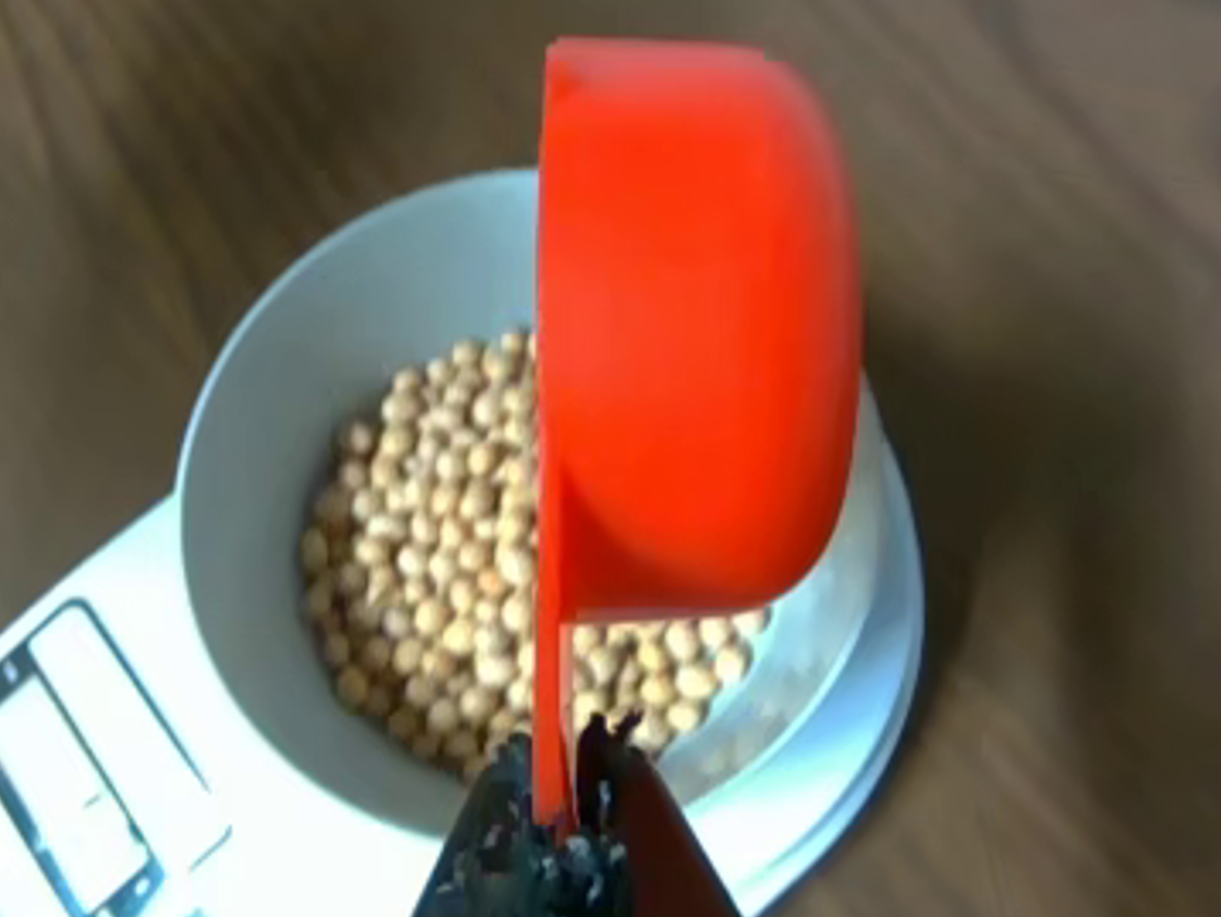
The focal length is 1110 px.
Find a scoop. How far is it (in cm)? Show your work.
Pixel: (700, 305)
Opposite edges: (539, 432), (849, 435)
Size in pixels = √((849 − 539)² + (435 − 432)²) = 310 px
Real size ≈ 2.8 cm
Depth = focal length × real size ÷ size in pixels = 1110 × 2.8 ÷ 310 = 10.0 cm
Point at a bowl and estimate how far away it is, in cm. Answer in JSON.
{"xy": [414, 284], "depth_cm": 22.0}
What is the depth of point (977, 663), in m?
0.249
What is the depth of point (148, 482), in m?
0.289
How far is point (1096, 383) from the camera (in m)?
0.269
